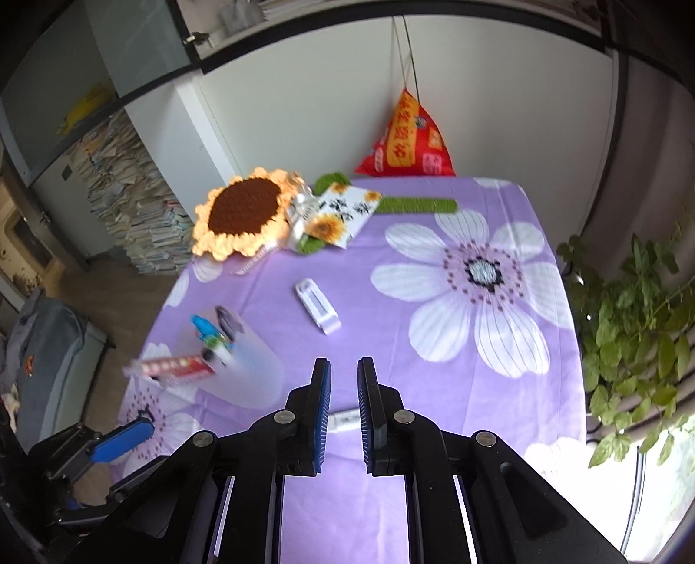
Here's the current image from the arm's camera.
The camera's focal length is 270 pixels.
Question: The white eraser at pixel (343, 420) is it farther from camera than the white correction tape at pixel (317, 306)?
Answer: No.

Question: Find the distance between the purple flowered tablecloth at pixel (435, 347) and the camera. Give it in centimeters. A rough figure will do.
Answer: 25 cm.

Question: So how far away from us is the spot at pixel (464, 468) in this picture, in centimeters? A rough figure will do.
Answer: 6 cm.

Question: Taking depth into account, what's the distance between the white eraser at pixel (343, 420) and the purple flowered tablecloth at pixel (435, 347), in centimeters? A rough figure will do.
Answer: 11 cm.

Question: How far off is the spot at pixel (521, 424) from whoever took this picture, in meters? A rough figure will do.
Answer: 0.18 m.

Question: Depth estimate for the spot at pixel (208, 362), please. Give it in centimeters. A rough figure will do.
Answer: 15 cm.

